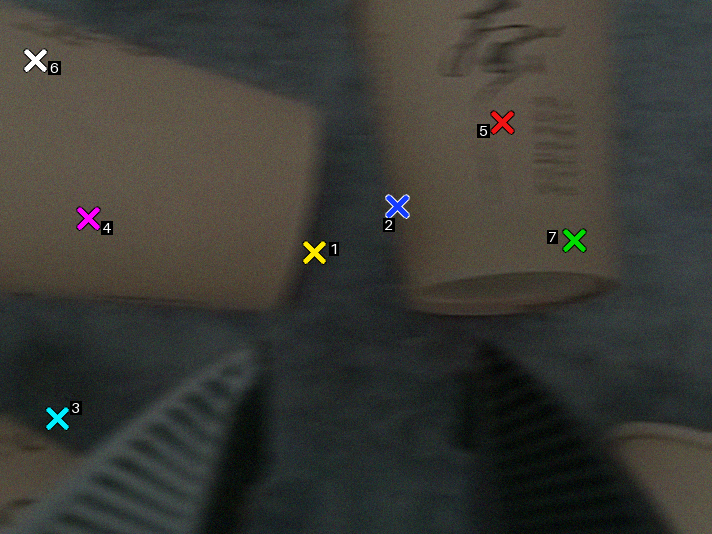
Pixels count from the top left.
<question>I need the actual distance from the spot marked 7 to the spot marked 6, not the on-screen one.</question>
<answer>0.115 m</answer>
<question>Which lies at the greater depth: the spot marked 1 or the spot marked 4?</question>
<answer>The spot marked 1</answer>
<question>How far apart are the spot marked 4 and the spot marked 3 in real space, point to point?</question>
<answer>0.057 m</answer>
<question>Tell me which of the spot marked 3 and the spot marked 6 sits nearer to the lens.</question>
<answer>The spot marked 6</answer>
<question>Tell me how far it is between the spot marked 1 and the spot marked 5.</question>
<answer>0.063 m</answer>
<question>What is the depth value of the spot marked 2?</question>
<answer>0.188 m</answer>
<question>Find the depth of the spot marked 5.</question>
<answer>0.172 m</answer>
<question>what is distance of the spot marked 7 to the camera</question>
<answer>0.167 m</answer>
